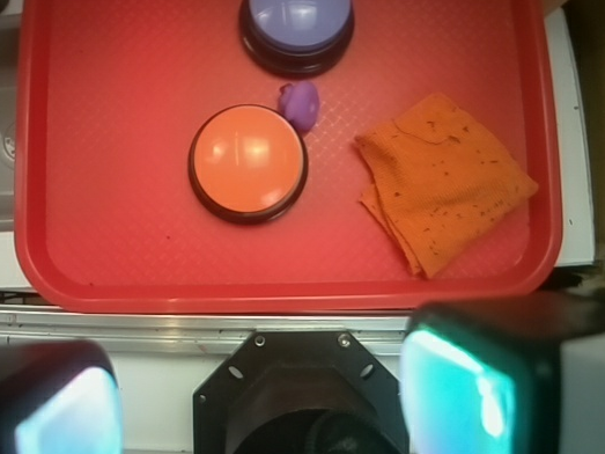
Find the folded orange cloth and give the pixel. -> (442, 180)
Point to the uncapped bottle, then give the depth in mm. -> no uncapped bottle in view
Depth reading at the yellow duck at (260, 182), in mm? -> no yellow duck visible
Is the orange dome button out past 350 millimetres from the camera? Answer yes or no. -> no
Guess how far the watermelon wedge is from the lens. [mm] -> not in this picture
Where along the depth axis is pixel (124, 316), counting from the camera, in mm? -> approximately 267 millimetres
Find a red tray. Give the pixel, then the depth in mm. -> (122, 255), 270 millimetres
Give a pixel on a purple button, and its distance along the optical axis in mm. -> (299, 2), 260 millimetres
